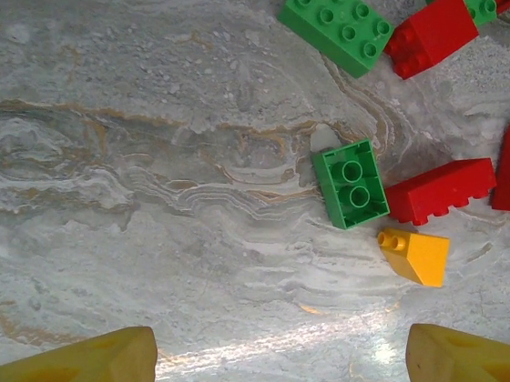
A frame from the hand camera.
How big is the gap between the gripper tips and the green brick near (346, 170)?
15 centimetres from the fingertips.
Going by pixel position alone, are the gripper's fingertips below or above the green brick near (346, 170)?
In the picture, the gripper's fingertips are below the green brick near (346, 170).
